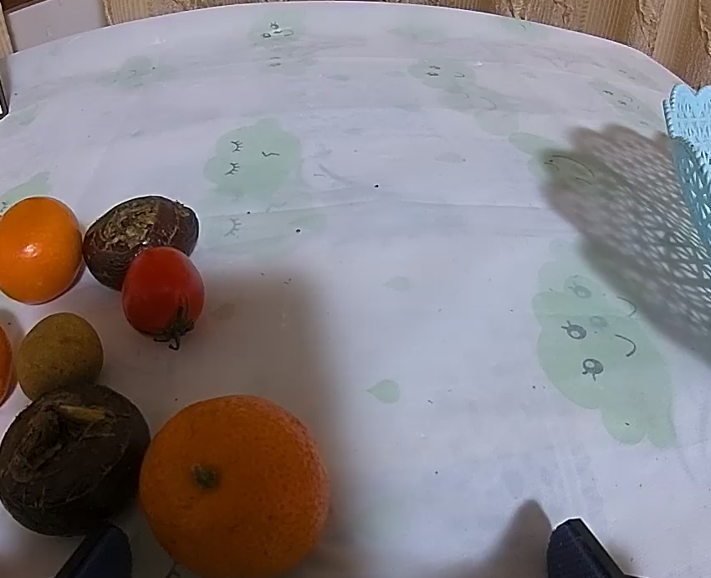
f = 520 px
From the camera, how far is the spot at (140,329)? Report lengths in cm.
14 cm.
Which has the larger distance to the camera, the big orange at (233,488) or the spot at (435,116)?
The spot at (435,116).
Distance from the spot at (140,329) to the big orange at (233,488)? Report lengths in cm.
7 cm.
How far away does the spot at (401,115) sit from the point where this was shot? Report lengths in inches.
11 in.
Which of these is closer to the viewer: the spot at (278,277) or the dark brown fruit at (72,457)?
The dark brown fruit at (72,457).
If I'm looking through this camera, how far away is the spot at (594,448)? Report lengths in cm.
12 cm.
